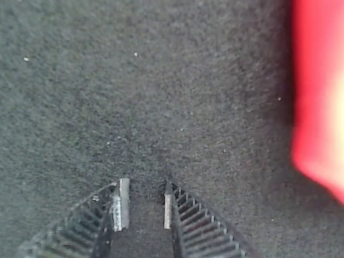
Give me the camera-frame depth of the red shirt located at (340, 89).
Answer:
12.6 centimetres
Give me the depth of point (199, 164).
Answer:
15.3 centimetres
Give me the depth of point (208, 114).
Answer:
14.7 centimetres
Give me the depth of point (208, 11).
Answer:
13.5 centimetres
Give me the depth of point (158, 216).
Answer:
15.9 centimetres
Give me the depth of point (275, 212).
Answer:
16.2 centimetres
